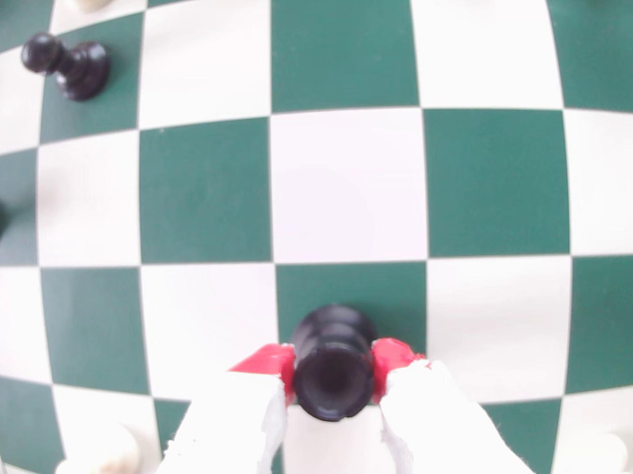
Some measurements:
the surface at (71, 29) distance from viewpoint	143 mm
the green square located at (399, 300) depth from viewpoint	130 mm
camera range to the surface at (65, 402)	146 mm
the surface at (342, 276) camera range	132 mm
